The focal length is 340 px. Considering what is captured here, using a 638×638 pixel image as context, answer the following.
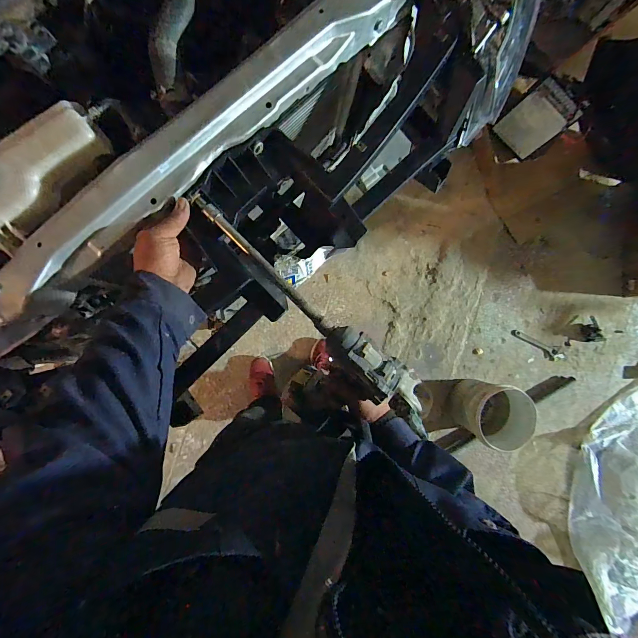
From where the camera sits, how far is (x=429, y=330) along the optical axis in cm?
154.5

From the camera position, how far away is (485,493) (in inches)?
62.65

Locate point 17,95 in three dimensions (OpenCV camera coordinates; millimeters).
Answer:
(-491, -365, 551)

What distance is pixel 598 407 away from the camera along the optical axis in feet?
5.402

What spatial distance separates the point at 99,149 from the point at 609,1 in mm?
2706

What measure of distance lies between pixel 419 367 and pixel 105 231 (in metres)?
1.360

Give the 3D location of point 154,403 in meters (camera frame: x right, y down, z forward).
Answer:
(-0.174, 0.089, 0.359)

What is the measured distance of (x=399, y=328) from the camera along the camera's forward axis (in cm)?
152.1

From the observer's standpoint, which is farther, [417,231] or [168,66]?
[417,231]

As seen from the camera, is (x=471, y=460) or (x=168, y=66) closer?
(x=168, y=66)

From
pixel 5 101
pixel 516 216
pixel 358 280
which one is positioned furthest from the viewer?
pixel 516 216

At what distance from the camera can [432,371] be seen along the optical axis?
5.069ft

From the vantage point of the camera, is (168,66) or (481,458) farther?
(481,458)

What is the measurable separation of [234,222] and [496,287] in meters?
1.442

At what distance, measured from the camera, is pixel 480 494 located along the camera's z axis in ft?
5.269

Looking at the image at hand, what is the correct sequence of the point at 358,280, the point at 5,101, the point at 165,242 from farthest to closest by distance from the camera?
the point at 358,280
the point at 5,101
the point at 165,242

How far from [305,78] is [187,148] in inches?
8.03

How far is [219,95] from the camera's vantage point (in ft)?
1.511

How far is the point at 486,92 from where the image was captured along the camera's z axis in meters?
0.603

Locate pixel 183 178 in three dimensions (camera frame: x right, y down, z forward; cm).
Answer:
(-18.7, -19.5, 46.7)

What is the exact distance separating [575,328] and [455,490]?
1597mm

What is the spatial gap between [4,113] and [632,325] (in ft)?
7.862

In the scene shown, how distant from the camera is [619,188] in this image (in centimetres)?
147.3
